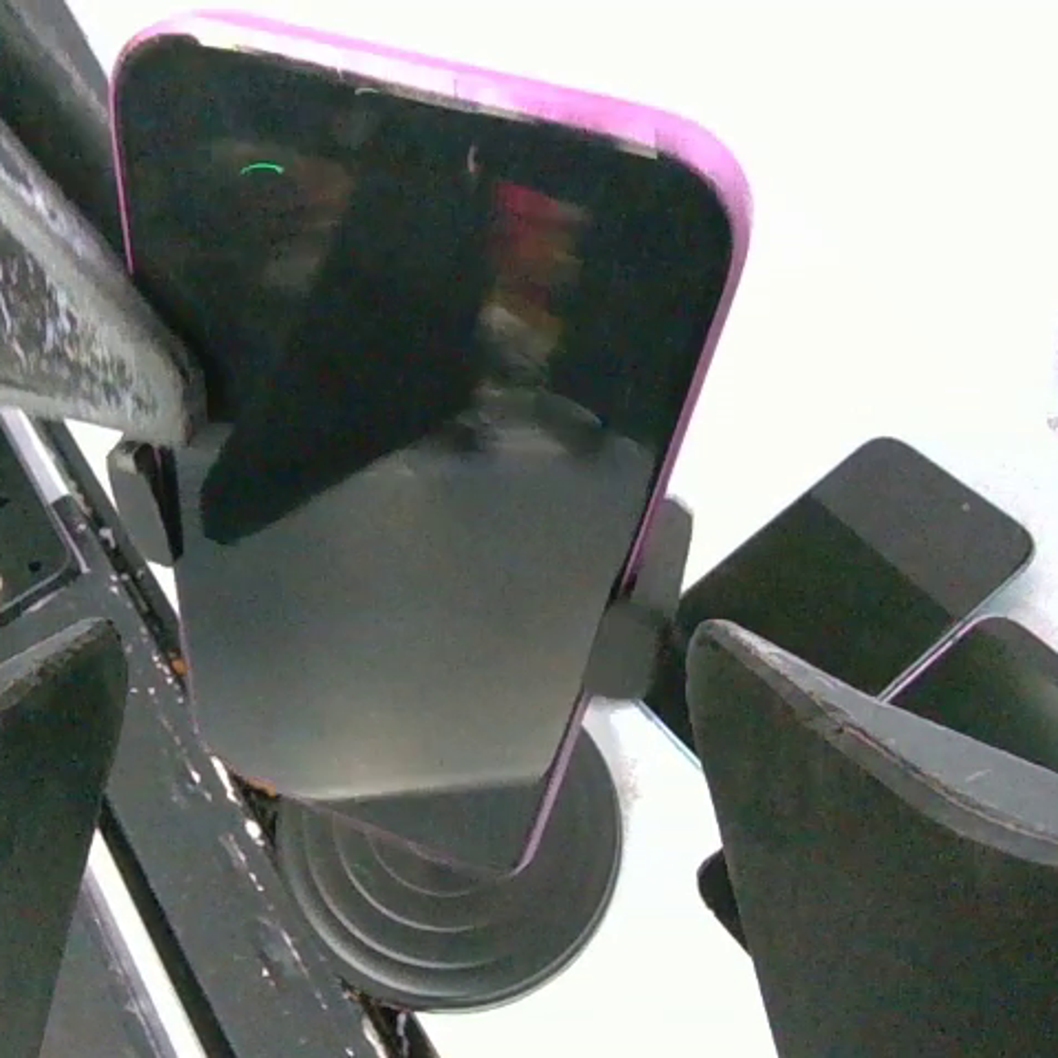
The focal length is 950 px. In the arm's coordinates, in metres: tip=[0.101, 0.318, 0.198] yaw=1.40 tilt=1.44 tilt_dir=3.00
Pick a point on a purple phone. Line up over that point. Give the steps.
Purple phone: at (435, 236)
Where the gripper would land: (402, 644)
Error right in the picture ≈ 0.015 m
Error up in the picture ≈ 0.022 m
Picture right, in the arm's axes = (cos(yaw), sin(yaw)) = (cos(1.40), sin(1.40)) = (0.170, 0.985)
Picture up, in the arm's axes = (-sin(yaw), cos(yaw)) = (-0.985, 0.170)
Move = error right × picture right + error up × picture up = 0.015 × (0.170, 0.985) + 0.022 × (-0.985, 0.170) = (-0.019, 0.019) m
Goal = tip + move = (0.101, 0.318) + (-0.019, 0.019) = (0.082, 0.337) m
Distance to move = √((-0.019)² + 0.019²) = 0.027 m
Lined up before the move (within 0.02 m)? 0.027 ≥ 0.02, so no
